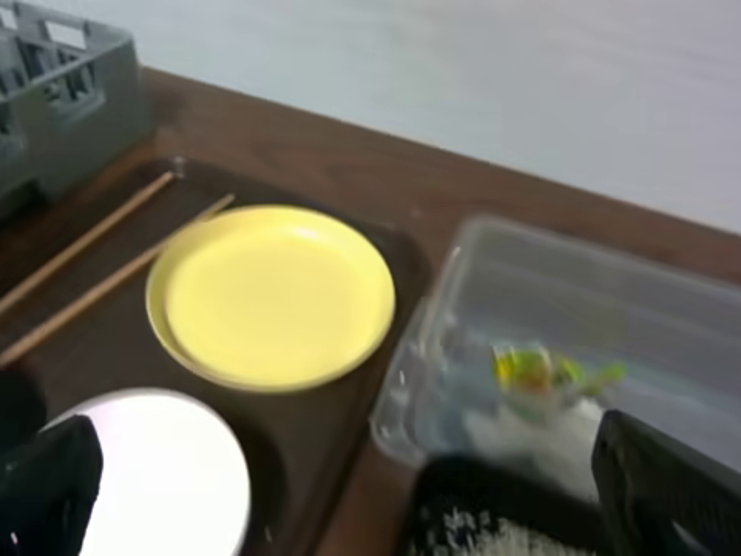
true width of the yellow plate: 7.2 in.
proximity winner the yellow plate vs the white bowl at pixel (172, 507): The white bowl.
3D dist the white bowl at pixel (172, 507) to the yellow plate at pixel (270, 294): 6.7 in.
